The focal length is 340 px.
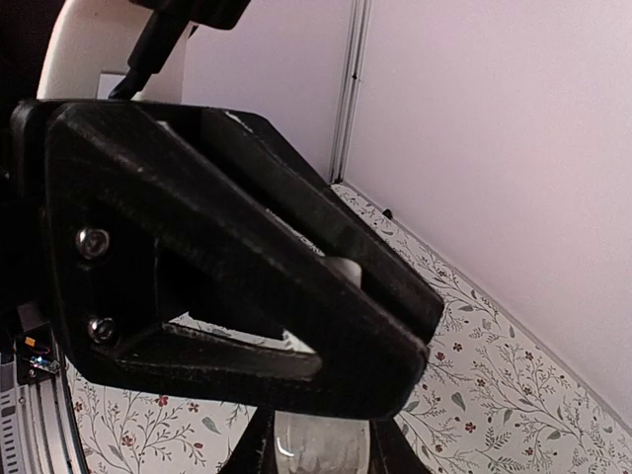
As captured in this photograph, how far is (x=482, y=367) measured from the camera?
0.468 m

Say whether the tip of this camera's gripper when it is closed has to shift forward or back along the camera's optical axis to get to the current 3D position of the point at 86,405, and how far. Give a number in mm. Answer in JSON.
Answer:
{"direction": "forward", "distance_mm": 252}

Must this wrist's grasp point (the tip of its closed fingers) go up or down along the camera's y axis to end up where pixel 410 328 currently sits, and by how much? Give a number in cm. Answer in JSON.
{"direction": "up", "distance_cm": 3.5}

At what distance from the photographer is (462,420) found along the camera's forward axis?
39.7cm

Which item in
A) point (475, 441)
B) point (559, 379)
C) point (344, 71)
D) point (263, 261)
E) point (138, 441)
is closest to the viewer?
point (263, 261)

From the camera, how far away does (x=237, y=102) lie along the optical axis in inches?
25.44

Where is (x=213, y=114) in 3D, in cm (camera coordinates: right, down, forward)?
(-2.6, -3.0, 7.8)

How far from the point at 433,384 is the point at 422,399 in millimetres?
32

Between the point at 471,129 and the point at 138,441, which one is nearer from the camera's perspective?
the point at 138,441

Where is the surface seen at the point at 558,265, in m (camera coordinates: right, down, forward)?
(0.417, 0.052, 0.479)

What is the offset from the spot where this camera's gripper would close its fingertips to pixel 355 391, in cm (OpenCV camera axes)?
(0.5, -2.6, -4.0)

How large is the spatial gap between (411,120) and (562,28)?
14.56 inches

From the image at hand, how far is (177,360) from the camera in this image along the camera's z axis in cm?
6.1

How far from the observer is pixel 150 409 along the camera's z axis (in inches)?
14.42

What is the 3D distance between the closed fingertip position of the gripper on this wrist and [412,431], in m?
0.380

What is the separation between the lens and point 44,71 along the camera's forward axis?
0.063 m

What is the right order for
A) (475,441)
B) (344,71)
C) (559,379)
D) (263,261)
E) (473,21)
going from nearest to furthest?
(263,261)
(475,441)
(559,379)
(473,21)
(344,71)

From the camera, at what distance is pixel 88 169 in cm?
5.0

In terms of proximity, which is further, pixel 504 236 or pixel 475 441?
pixel 504 236

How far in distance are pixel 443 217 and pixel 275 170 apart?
662mm

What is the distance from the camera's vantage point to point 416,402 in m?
0.420

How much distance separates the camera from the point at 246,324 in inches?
3.47

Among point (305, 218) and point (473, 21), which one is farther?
point (473, 21)

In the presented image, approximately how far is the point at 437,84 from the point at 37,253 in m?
0.675

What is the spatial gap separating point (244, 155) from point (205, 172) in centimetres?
2.1

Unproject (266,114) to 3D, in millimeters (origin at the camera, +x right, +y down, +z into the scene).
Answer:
(-112, -266, 702)
